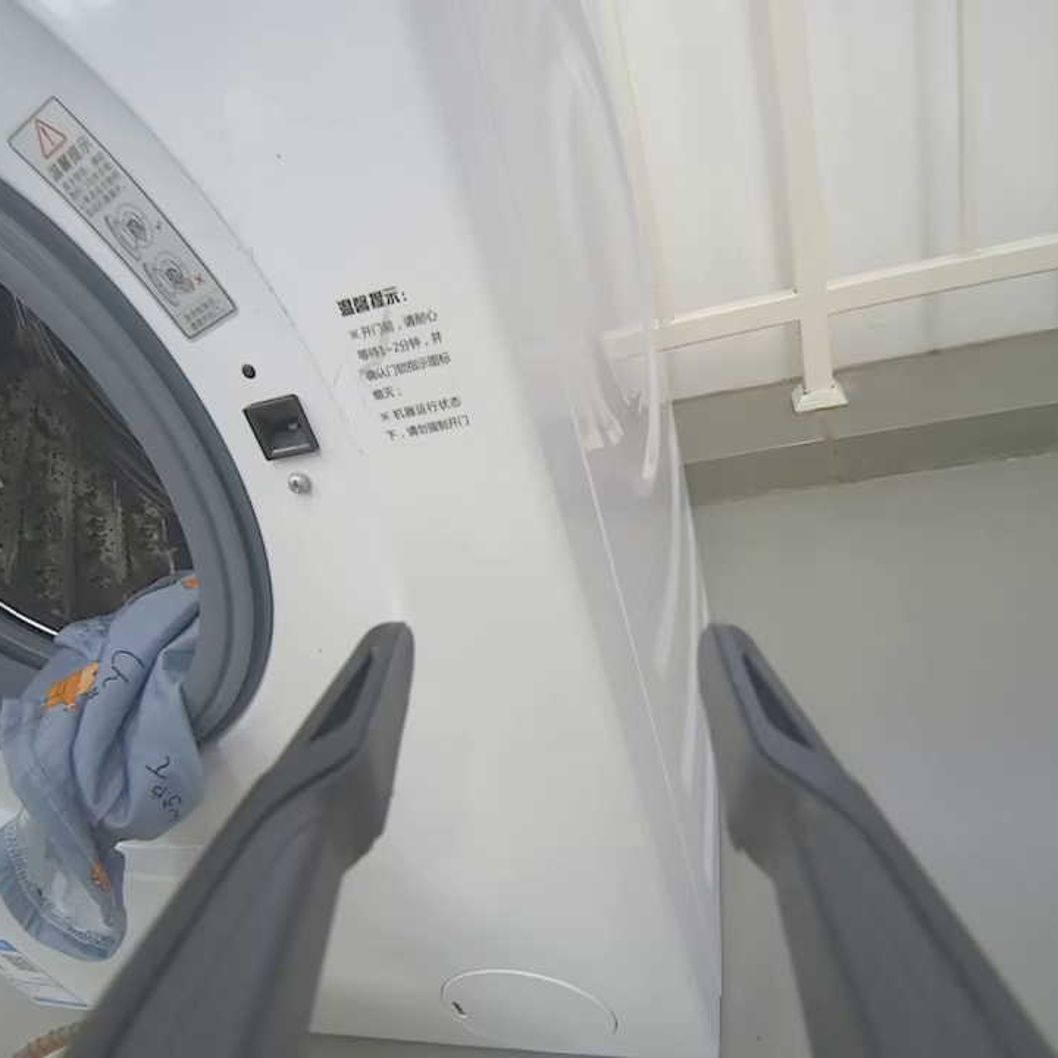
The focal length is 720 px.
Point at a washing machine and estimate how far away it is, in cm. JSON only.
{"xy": [118, 291], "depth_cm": 23.7}
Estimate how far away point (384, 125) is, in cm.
17.6
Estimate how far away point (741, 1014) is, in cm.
44.0
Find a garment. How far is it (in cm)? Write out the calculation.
Location: (99, 747)
Edge pixels: (81, 956), (115, 613)
Size in pixels = √((115 − 81)² + (956 − 613)²) = 345 px
True size ≈ 15.9 cm
Depth = focal length × true size ÷ size in pixels = 720 × 15.9 ÷ 345 = 33.2 cm
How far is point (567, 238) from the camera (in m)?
0.28
